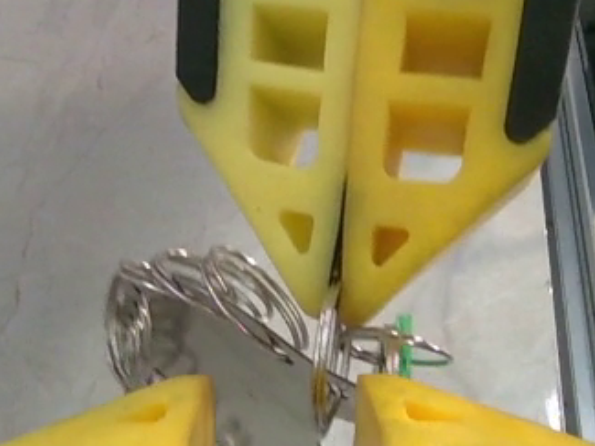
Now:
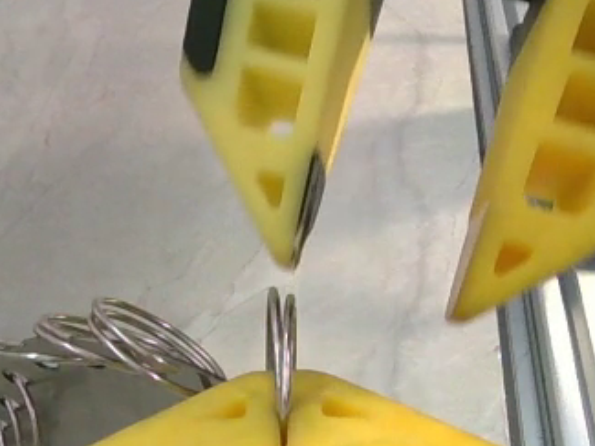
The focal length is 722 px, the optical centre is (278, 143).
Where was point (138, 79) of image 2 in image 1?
hidden
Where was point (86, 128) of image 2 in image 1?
[137, 70]
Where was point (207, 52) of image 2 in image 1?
moved
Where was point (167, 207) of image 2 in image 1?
hidden
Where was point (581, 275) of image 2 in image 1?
out of view
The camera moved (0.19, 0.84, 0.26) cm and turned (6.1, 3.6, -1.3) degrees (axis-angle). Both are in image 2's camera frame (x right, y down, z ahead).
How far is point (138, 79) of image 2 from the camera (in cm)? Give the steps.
Same point in image 1: hidden, so can't triangulate
Depth ≈ 45.3 cm
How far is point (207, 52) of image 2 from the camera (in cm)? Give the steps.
Same point in image 1: it moved, so can't triangulate
Depth ≈ 11.9 cm
